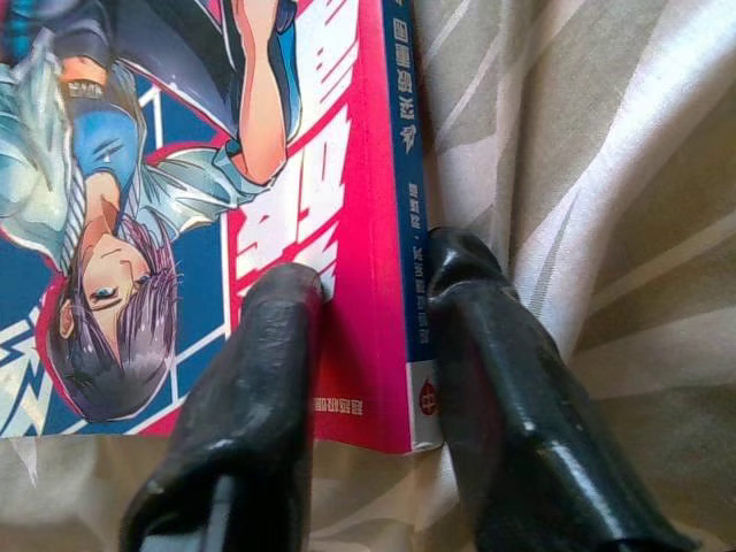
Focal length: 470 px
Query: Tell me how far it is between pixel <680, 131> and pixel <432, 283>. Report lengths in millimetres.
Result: 47 mm
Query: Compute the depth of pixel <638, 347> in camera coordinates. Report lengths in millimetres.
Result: 82 mm
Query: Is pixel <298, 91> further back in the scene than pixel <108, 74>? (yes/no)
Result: No
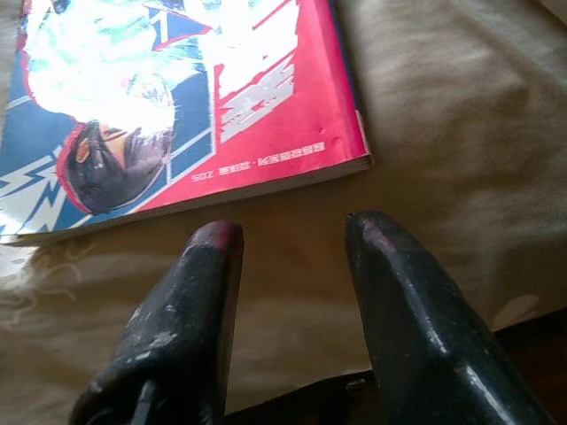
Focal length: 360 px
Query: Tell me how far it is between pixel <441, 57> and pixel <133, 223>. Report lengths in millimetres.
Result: 131 mm
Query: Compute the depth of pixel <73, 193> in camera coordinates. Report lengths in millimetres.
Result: 145 mm
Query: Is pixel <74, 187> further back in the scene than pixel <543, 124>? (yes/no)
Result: Yes
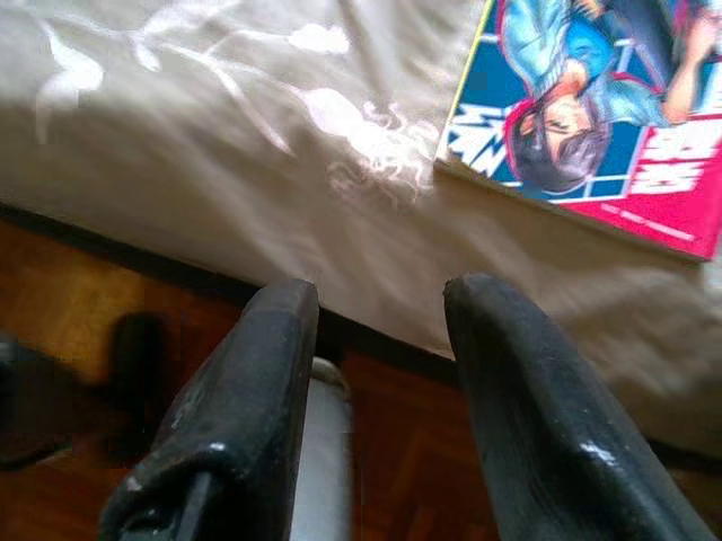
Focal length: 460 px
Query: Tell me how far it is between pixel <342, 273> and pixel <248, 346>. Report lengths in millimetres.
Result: 187 mm
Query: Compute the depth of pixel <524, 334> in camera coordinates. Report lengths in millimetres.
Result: 68 mm
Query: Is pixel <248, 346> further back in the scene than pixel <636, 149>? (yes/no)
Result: No
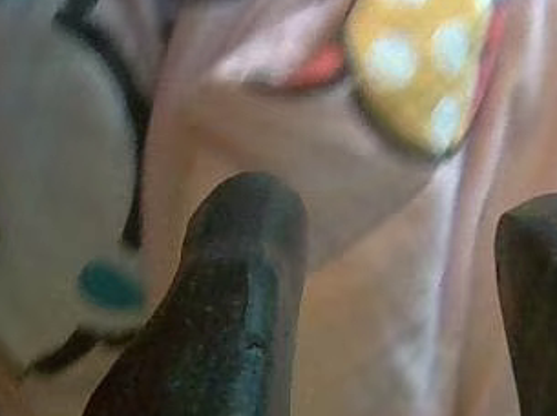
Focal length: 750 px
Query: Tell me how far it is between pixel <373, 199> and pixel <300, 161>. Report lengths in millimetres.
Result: 21 mm
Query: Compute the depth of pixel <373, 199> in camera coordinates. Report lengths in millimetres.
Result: 184 mm
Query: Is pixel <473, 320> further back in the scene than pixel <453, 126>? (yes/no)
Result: Yes
